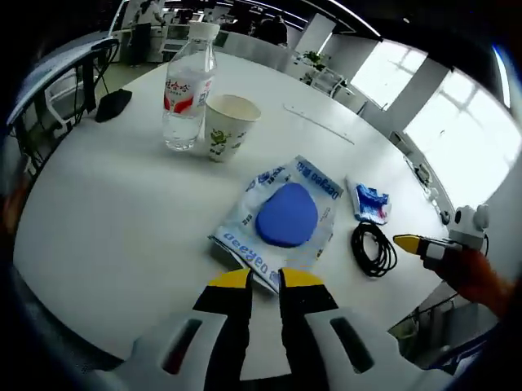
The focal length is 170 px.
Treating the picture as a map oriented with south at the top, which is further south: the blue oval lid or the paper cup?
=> the paper cup
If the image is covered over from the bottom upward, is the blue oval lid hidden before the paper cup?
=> yes
